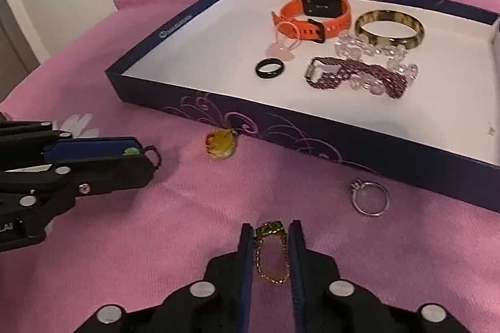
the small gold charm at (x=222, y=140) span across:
1.8 cm
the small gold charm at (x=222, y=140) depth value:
17.4 cm
